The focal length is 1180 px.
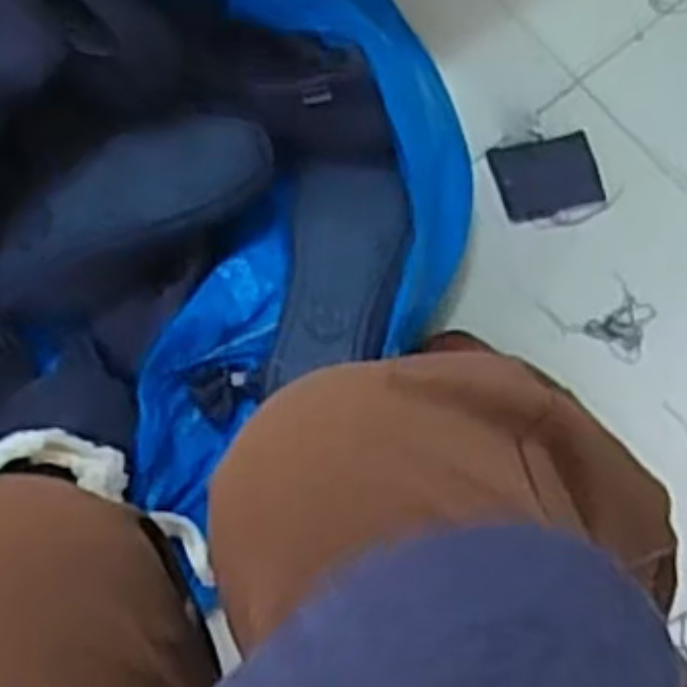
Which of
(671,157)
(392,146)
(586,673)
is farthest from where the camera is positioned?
(671,157)

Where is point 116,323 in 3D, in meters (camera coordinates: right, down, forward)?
(-0.162, -0.015, 0.846)

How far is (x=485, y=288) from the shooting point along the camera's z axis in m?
0.879

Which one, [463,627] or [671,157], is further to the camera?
[671,157]

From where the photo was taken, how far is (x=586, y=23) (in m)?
0.931

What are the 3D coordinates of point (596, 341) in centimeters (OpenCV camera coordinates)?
(18.6, -0.2, 86.2)

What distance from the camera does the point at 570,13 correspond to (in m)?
0.936

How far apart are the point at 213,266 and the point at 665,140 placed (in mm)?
362

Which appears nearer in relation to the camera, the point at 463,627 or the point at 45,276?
the point at 463,627

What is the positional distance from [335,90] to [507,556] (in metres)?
0.545

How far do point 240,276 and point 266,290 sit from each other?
0.021 meters

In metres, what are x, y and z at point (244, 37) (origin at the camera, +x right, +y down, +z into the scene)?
(-0.072, -0.221, 0.844)

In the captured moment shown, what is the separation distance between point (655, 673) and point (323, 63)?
0.590m

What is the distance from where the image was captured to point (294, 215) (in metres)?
0.837

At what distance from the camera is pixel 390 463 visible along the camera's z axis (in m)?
0.359

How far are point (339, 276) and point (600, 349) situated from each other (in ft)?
0.671

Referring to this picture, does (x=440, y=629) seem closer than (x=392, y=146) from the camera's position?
Yes

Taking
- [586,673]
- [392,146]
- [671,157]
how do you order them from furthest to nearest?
[671,157], [392,146], [586,673]

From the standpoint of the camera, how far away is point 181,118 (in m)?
0.832

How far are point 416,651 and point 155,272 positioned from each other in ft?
1.890

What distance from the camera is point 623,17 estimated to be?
0.932 metres

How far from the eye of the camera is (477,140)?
0.905m

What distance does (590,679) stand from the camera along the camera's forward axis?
0.980 ft
